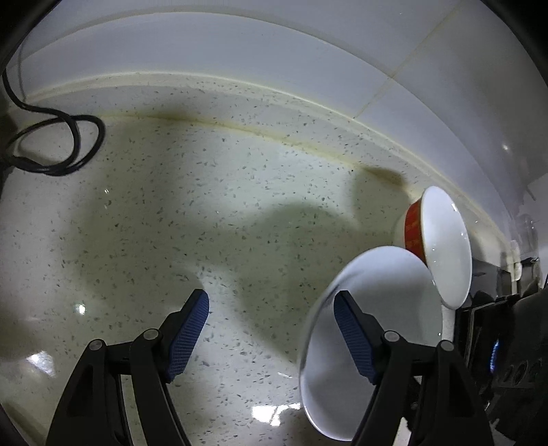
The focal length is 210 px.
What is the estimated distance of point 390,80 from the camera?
0.331 feet

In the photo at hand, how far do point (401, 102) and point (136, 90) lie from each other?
204mm

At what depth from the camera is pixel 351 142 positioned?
0.156m

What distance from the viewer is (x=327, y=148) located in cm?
16.5

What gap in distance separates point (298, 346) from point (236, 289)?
0.178ft

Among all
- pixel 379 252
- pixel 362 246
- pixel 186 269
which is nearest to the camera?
pixel 379 252

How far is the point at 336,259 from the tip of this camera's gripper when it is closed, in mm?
53

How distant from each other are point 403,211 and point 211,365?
0.214 meters

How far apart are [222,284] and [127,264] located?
2.39 inches

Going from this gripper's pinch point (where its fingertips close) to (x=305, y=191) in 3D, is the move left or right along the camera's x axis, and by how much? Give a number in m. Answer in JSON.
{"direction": "right", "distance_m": 0.026}

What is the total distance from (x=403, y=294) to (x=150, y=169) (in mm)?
184

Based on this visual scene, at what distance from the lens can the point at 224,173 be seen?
0.138 meters

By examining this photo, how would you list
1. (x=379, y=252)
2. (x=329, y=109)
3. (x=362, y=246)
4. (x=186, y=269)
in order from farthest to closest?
1. (x=362, y=246)
2. (x=329, y=109)
3. (x=186, y=269)
4. (x=379, y=252)

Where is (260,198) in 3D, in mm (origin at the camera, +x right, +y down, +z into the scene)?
(-7, -24, 141)

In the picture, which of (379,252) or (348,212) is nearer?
(379,252)

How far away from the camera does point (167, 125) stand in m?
0.135

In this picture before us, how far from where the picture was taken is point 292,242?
13.9 centimetres

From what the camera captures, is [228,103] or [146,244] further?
[228,103]

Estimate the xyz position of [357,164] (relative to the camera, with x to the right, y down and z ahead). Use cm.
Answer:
(8.0, -6.5, 17.7)

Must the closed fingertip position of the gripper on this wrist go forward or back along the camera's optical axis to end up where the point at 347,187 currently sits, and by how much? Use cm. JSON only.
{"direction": "forward", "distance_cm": 3.8}

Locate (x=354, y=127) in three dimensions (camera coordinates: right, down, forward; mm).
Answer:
(66, -85, 144)

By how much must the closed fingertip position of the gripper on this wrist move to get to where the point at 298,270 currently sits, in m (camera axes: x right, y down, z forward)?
(0.018, -0.011, 0.005)

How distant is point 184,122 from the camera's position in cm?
14.0

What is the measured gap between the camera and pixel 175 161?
13.0 centimetres

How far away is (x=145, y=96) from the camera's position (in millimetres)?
116

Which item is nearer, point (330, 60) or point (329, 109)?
point (330, 60)
